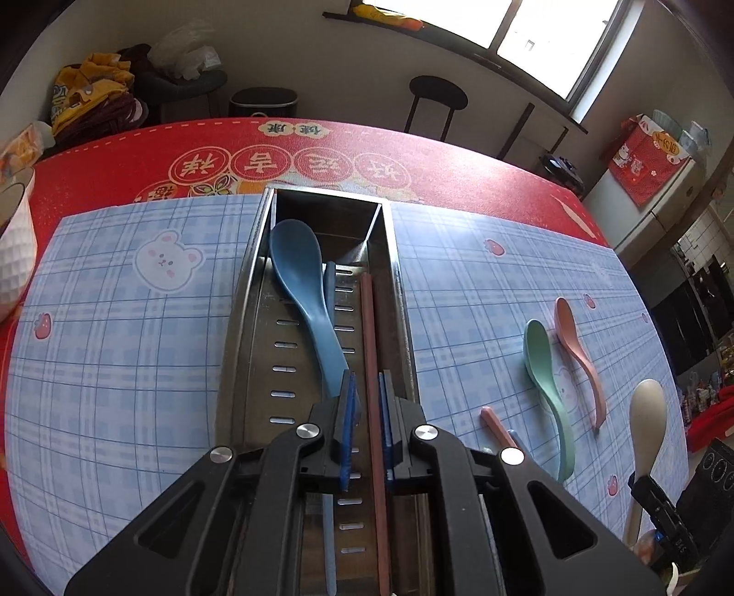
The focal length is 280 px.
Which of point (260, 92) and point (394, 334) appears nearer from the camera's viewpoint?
point (394, 334)

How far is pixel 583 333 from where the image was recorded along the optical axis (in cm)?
26.4

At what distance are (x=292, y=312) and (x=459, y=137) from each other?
1.330m

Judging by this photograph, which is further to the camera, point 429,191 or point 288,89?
point 288,89

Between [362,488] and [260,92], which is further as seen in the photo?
[260,92]

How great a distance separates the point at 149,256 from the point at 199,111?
91.5 cm

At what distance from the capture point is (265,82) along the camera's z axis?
745 mm

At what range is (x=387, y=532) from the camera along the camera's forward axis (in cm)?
12.2

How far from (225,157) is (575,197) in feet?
2.553

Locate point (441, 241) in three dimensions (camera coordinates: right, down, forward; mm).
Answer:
(75, -62, 267)

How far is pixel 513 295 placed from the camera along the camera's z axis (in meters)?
0.257

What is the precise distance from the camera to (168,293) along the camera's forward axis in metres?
0.165

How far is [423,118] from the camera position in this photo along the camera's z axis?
3.218ft

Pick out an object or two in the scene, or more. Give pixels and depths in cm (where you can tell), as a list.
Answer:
- white textured bowl (16, 257)
- steel utensil tray (257, 294)
- black stool (438, 89): 83.0 cm
- pink chopstick (373, 367)
- blue chopstick (328, 541): 11.4 cm
- red tablecloth (138, 156)

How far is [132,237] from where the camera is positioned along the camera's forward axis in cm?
17.7

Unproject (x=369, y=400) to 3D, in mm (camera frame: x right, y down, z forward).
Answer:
(3, 58, 166)

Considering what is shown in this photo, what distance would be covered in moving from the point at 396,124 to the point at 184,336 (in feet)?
3.909

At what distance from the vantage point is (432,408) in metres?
0.174
